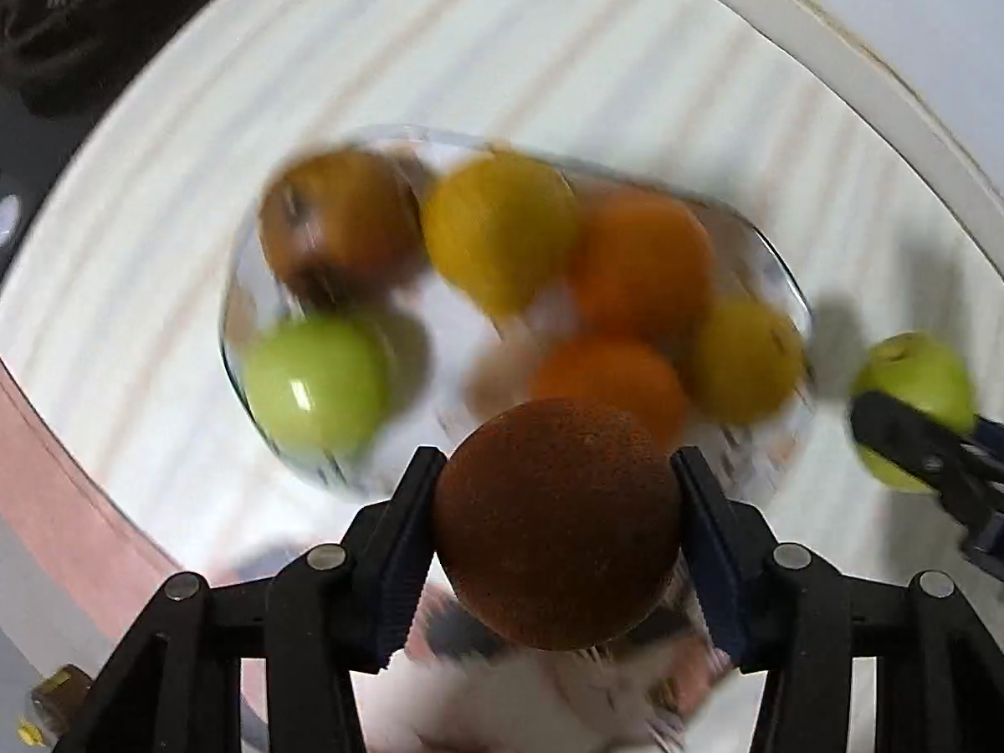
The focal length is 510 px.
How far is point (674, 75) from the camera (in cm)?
27.9
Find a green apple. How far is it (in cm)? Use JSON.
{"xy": [316, 379], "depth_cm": 16.2}
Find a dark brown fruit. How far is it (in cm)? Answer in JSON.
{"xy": [558, 507], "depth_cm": 8.8}
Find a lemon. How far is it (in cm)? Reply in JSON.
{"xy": [502, 216], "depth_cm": 17.6}
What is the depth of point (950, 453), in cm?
11.1
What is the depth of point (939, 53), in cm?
23.0
